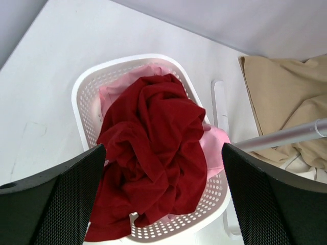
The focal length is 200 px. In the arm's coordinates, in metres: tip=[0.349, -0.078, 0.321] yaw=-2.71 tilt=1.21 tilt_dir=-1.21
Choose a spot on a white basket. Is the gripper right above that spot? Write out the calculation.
White basket: at (84, 86)
Spot straight below the gripper: (145, 168)
Error right in the image ~ -0.120 m
Error up in the image ~ 0.163 m
Image right, in the arm's axes = (cos(yaw), sin(yaw)) = (cos(-2.71), sin(-2.71)) = (-0.908, -0.418)
Image up, in the arm's axes = (-sin(yaw), cos(yaw)) = (0.418, -0.908)
Move = error right * image right + error up * image up = -0.120 * (-0.908, -0.418) + 0.163 * (0.418, -0.908) = (0.177, -0.098) m
Goal = tip + move = (0.349, -0.078) + (0.177, -0.098) = (0.526, -0.176) m
Distance to move = sqrt(0.177**2 + (-0.098)**2) = 0.202 m
Lined up (within 0.02 m)? 0.202 >= 0.02, so no
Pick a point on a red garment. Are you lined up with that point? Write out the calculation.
Red garment: at (154, 148)
Spot straight below the gripper: (145, 168)
Error right in the image ~ 0.017 m
Error up in the image ~ 0.039 m
Image right, in the arm's axes = (cos(yaw), sin(yaw)) = (cos(-2.71), sin(-2.71)) = (-0.908, -0.418)
Image up, in the arm's axes = (-sin(yaw), cos(yaw)) = (0.418, -0.908)
Move = error right * image right + error up * image up = 0.017 * (-0.908, -0.418) + 0.039 * (0.418, -0.908) = (0.001, -0.043) m
Goal = tip + move = (0.349, -0.078) + (0.001, -0.043) = (0.350, -0.121) m
Distance to move = sqrt(0.001**2 + (-0.043)**2) = 0.043 m
Lined up (within 0.02 m)? 0.043 >= 0.02, so no
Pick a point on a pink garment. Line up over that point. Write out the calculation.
Pink garment: at (120, 86)
Spot straight below the gripper: (145, 168)
Error right in the image ~ -0.053 m
Error up in the image ~ 0.191 m
Image right, in the arm's axes = (cos(yaw), sin(yaw)) = (cos(-2.71), sin(-2.71)) = (-0.908, -0.418)
Image up, in the arm's axes = (-sin(yaw), cos(yaw)) = (0.418, -0.908)
Move = error right * image right + error up * image up = -0.053 * (-0.908, -0.418) + 0.191 * (0.418, -0.908) = (0.128, -0.151) m
Goal = tip + move = (0.349, -0.078) + (0.128, -0.151) = (0.477, -0.229) m
Distance to move = sqrt(0.128**2 + (-0.151)**2) = 0.198 m
Already lined up (within 0.02 m)? 0.198 >= 0.02, so no
